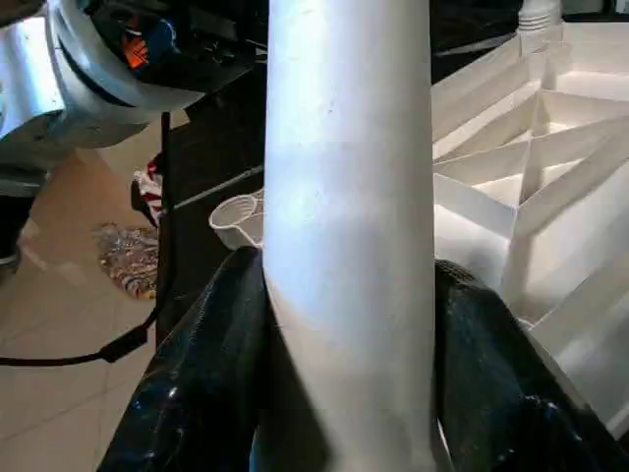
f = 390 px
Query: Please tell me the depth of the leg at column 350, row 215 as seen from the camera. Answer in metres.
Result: 0.081 meters
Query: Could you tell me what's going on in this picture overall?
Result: A gripper with dark, shiny fingers is around a smooth white cylinder in the middle of the view. Behind it lies a white ribbed piece on a dark surface, and part of what looks like a robot arm shows at the upper left. A tiled floor with a black cable crossing in front of it is visible on the left.
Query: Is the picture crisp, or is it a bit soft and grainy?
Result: It's a bit soft and grainy, with bright highlights on the white surfaces.
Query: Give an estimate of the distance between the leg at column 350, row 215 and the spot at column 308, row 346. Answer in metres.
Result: 0.029 meters
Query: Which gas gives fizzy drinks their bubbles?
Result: Carbon dioxide
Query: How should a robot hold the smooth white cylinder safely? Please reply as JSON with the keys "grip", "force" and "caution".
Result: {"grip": "close the fingers on opposite sides of the cylinder", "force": "firm but moderate", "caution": "the smooth surface may slip or rotate, so move slowly"}
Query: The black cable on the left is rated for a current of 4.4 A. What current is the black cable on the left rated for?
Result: 4.4 A
